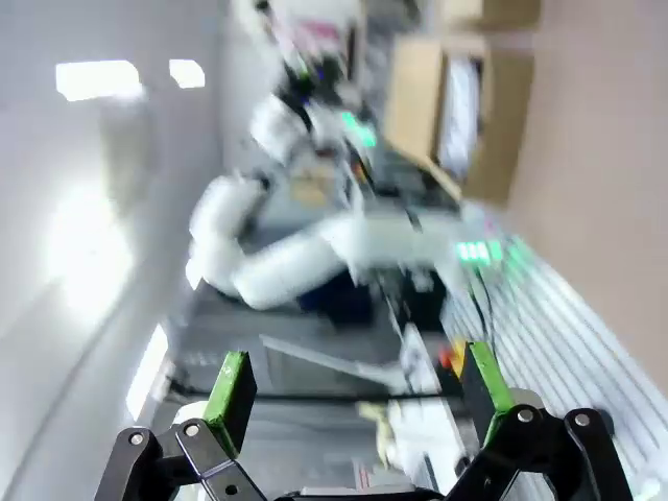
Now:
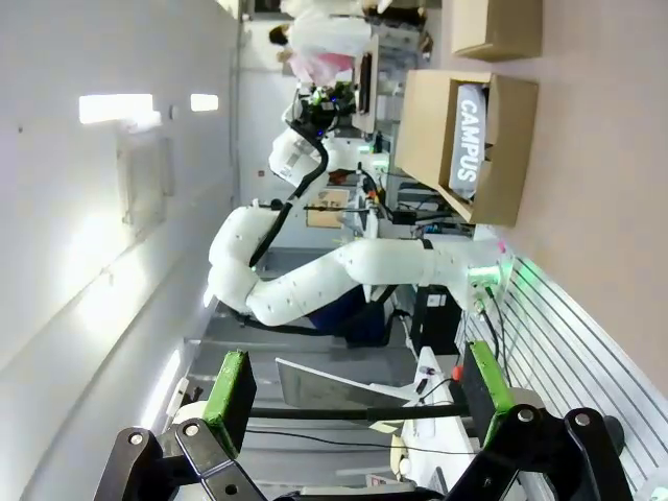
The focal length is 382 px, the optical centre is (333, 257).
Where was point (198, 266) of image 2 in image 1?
[182, 243]
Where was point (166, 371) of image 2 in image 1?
[153, 353]
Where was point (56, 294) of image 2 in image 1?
[41, 273]
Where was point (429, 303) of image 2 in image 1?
[415, 280]
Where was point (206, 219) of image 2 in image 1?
[190, 195]
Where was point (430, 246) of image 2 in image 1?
[418, 224]
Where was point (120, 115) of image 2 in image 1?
[103, 90]
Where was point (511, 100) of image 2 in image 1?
[506, 73]
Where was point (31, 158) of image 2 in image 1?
[13, 136]
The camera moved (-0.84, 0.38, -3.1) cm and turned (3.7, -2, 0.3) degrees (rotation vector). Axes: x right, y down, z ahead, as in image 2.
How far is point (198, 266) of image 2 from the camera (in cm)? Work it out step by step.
Match in image 1: (182, 243)
Lens distortion: too large to triangulate
Depth by eye ≈ 394.9 cm
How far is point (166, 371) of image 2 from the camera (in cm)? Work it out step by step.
Match in image 1: (153, 353)
Lens distortion: too large to triangulate
Depth by eye ≈ 297.6 cm
